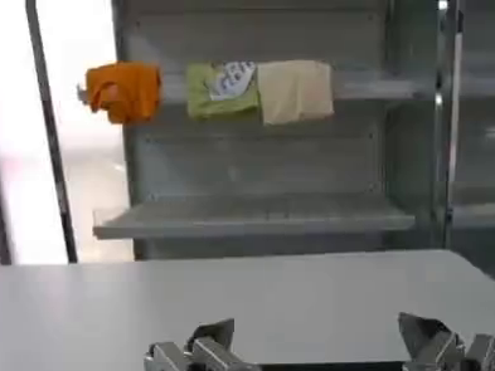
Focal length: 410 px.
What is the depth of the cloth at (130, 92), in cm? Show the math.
Actual size ~ 18.0 cm
Opposite edges: (88, 92), (159, 92)
Apparent size = 159 - 88 = 71 px
Distance = focal length * actual size / apparent size = 410 * 18.0 / 71 = 103.9 cm
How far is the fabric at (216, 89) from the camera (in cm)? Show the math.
Actual size ~ 17.5 cm
Opposite edges: (188, 91), (256, 88)
Apparent size = sqrt((256 - 188)**2 + (91 - 88)**2) = 68 px
Distance = focal length * actual size / apparent size = 410 * 17.5 / 68 = 105.5 cm
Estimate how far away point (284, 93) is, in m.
1.067
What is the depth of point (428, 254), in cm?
60.7
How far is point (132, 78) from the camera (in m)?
1.036
